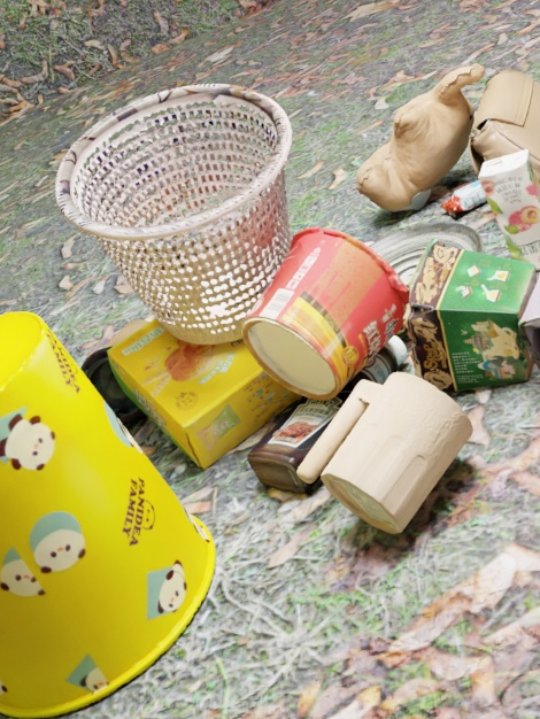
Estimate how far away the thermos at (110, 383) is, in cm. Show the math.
Edges: (93, 351), (133, 427)
Physical size across the line of sight ≈ 9.8 cm
Size in pixels = √((133 - 93)² + (427 - 351)²) = 86 px
Focal length ≈ 1050 px
Depth = focal length × physical size / size in pixels = 1050 × 9.8 / 86 = 119.7 cm
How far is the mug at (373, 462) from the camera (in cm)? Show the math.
Edges: (433, 385), (345, 508)
Physical size across the line of sight ≈ 12.4 cm
Size in pixels = √((433 - 345)² + (508 - 385)²) = 151 px
Depth = focal length × physical size / size in pixels = 1050 × 12.4 / 151 = 86.2 cm
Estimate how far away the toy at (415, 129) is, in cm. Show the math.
Edges: (480, 64), (376, 204)
Physical size across the line of sight ≈ 21.8 cm
Size in pixels = √((480 - 376)² + (204 - 64)²) = 174 px
Depth = focal length × physical size / size in pixels = 1050 × 21.8 / 174 = 131.6 cm
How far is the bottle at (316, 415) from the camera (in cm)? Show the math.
Edges: (404, 342), (262, 484)
Physical size across the line of sight ≈ 19.0 cm
Size in pixels = √((404 - 262)² + (484 - 342)²) = 201 px
Depth = focal length × physical size / size in pixels = 1050 × 19.0 / 201 = 99.3 cm
